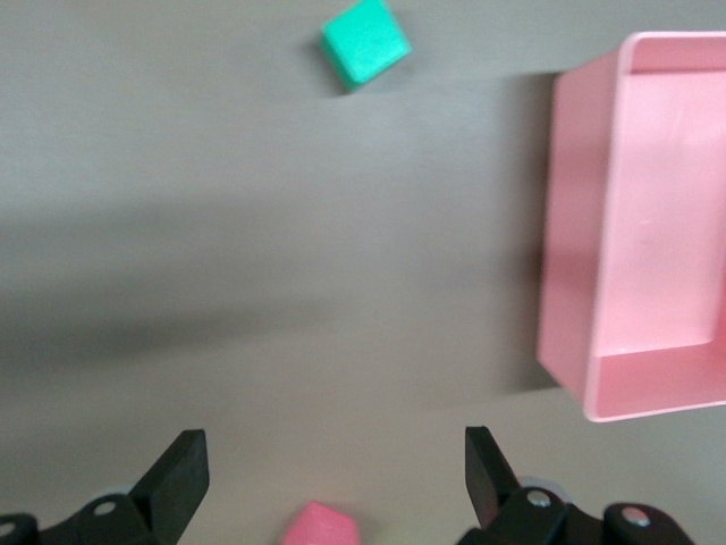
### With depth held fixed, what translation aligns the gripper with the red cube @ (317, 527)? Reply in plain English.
Roughly 39 mm to the left and 243 mm down.

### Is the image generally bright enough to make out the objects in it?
Yes, it is adequately lit

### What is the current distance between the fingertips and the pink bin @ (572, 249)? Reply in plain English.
318 mm away.

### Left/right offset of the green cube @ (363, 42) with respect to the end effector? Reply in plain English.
Probably 11 mm to the right.

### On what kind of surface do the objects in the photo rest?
The objects rest on a plain grey surface.

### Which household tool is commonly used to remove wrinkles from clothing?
An iron

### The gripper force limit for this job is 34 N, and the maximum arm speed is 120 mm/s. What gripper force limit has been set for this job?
34 N

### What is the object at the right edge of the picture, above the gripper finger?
A pink open container

